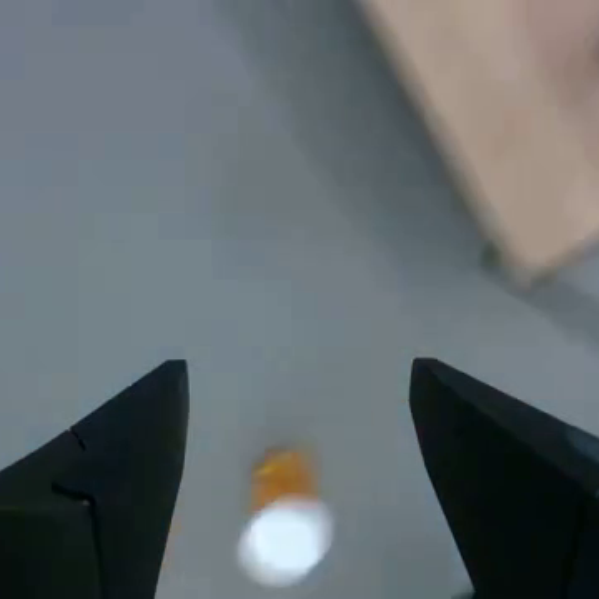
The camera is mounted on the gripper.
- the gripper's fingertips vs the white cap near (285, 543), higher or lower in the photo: higher
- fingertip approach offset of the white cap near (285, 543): 13.8 centimetres
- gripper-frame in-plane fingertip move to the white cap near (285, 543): right 0.3 centimetres; down 17.8 centimetres
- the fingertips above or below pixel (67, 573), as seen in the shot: above
